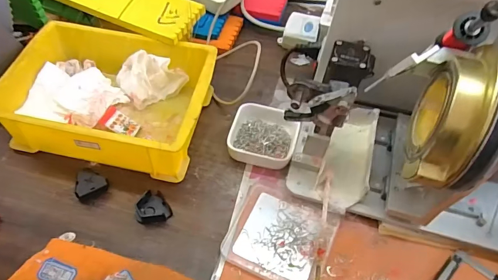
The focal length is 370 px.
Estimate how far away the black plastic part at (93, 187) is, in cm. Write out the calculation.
Edge pixels: (74, 185), (109, 185)
True size ~ 4.1 cm
Apparent size = 109 - 74 = 35 px
Depth = focal length * true size / apparent size = 370 * 4.1 / 35 = 43.3 cm
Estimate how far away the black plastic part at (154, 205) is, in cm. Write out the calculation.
Edge pixels: (135, 212), (172, 212)
True size ~ 4.4 cm
Apparent size = 172 - 135 = 37 px
Depth = focal length * true size / apparent size = 370 * 4.4 / 37 = 44.0 cm
